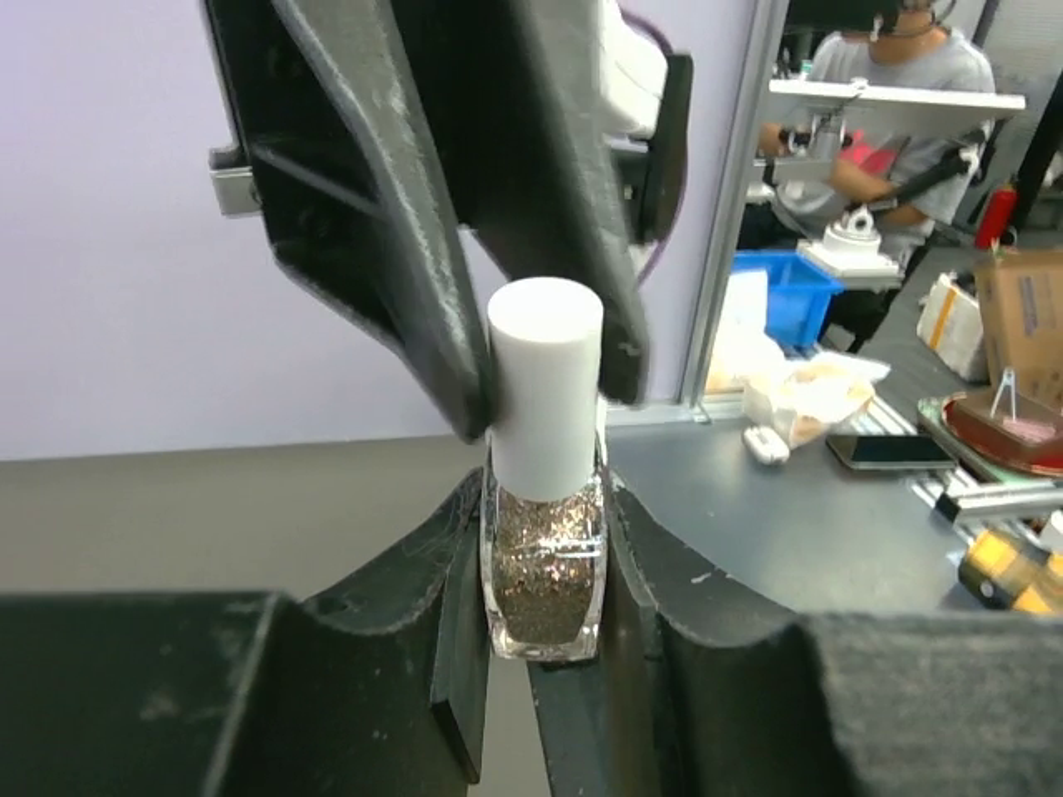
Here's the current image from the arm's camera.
Query: Find the depth of the white cap at [543, 319]. A rough figure will do.
Result: I'd say 8 cm.
Query: Could a parallel gripper set to 3 cm close around the white cap at [543, 319]?
Result: yep
Query: What's the distance to the glitter bottle at [543, 530] from the camera position? A rough figure will do.
Result: Depth: 10 cm.
Query: How far is the glitter bottle at [543, 530] to the white cap at [543, 319]? A rough figure will do.
Result: About 4 cm apart.
